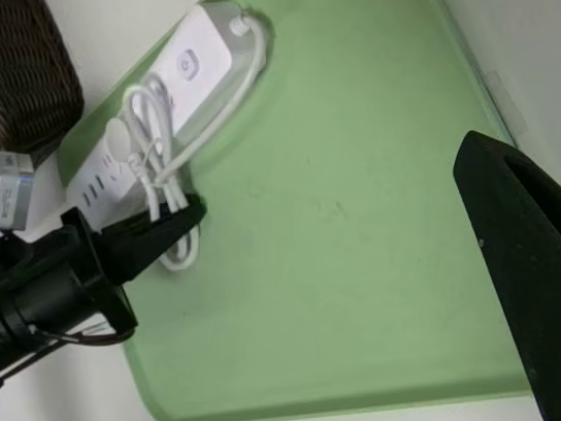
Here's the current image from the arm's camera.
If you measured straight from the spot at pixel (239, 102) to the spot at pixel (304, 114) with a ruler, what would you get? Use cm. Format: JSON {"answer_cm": 4.5}
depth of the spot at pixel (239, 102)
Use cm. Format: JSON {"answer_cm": 42.0}
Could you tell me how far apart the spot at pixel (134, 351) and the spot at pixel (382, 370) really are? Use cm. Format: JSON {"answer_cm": 25.6}
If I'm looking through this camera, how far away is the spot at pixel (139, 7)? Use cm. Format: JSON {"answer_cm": 47.9}
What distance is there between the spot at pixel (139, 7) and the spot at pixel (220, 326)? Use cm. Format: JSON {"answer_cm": 24.2}
